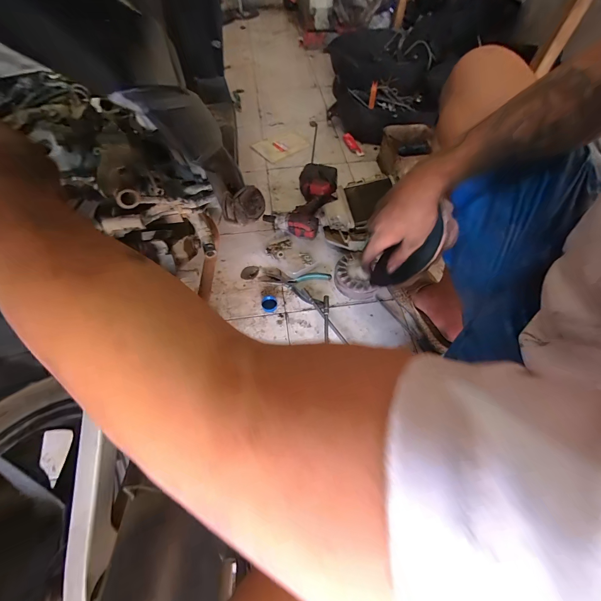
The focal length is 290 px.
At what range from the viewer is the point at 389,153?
3.468 ft

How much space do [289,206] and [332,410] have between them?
0.93 m

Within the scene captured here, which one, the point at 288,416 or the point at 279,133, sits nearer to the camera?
the point at 288,416

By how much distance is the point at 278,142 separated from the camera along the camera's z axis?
1.16 meters

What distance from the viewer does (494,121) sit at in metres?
0.34

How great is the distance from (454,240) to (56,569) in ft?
2.06

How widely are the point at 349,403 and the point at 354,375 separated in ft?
0.03

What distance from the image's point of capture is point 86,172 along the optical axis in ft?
1.32

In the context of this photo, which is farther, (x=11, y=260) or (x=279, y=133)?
(x=279, y=133)

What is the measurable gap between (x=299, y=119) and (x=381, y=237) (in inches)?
46.38

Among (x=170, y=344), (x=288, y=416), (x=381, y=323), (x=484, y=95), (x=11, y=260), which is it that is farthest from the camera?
(x=381, y=323)

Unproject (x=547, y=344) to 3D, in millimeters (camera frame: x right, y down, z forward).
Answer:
(222, 40, 259)

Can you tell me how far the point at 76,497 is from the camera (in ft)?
0.94

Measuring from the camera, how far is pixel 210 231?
0.52m

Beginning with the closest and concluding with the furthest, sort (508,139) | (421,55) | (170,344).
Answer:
(170,344) → (508,139) → (421,55)

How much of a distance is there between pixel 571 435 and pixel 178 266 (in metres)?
0.58

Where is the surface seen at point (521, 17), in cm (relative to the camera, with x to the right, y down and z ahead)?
(97.3, -124.9, 127.2)

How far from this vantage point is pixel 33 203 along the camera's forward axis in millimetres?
178

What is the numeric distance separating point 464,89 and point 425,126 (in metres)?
0.66

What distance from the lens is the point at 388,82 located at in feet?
4.01

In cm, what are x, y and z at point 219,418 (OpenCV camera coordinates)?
(-2.4, 3.5, 8.4)

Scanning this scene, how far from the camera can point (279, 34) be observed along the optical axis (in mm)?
2086

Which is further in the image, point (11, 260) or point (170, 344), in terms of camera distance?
point (11, 260)
